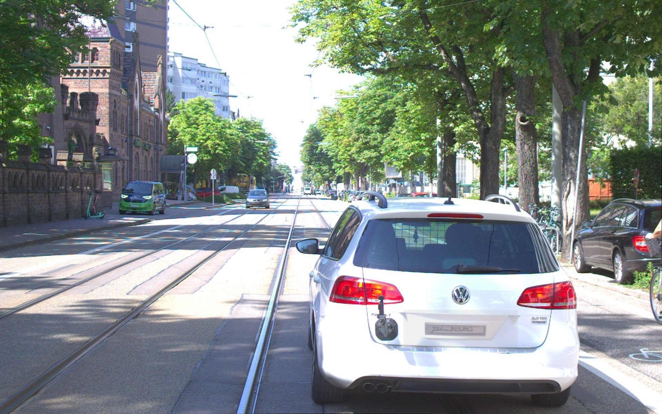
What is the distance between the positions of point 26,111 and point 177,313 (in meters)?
35.4

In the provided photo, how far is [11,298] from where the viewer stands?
1535 centimetres

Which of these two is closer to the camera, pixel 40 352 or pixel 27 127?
pixel 40 352

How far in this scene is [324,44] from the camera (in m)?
44.8

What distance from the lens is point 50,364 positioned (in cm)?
975

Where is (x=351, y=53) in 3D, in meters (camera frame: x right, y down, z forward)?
(0.86, -5.66, 45.01)

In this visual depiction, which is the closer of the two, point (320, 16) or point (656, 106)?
point (320, 16)

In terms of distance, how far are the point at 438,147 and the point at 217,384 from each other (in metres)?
46.6

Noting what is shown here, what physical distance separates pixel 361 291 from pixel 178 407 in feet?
5.93

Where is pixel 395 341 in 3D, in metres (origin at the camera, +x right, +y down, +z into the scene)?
(0.38, 0.79, 6.79)

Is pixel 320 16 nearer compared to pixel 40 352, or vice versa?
pixel 40 352

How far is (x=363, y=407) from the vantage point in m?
6.95

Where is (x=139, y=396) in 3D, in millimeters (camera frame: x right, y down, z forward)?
(-1348, 1368, 8395)

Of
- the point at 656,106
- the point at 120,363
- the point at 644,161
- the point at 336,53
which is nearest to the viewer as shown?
the point at 120,363

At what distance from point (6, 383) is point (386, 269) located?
141 inches

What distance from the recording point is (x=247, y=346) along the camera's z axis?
11.1 m

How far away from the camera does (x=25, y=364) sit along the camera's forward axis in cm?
982

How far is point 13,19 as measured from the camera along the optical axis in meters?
36.8

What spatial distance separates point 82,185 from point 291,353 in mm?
42053

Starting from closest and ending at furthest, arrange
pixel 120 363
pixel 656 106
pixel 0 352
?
pixel 120 363 → pixel 0 352 → pixel 656 106

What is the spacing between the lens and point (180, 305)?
14.7m

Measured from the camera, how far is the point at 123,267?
21.3 metres

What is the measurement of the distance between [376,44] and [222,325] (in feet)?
95.9
